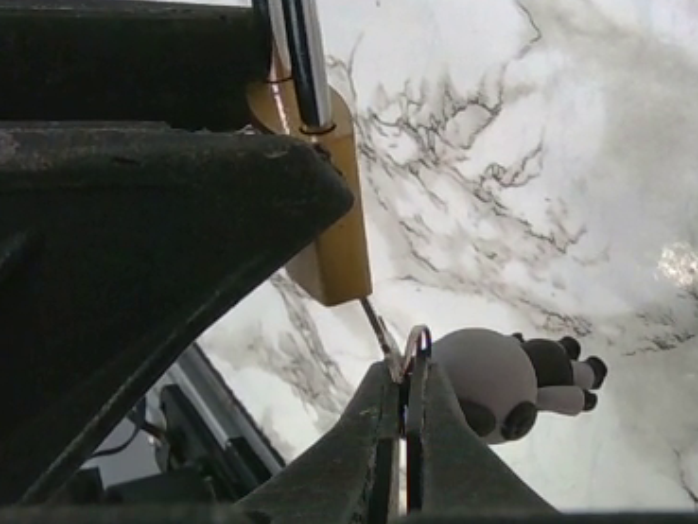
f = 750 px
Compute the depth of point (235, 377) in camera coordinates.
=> 17.8 in, roughly.
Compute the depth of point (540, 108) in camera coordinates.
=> 9.3 in, roughly.
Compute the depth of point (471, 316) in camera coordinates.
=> 10.7 in, roughly.
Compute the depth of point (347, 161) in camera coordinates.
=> 4.3 in, roughly.
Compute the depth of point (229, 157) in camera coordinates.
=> 3.8 in, roughly.
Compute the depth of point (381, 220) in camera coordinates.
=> 12.4 in, roughly.
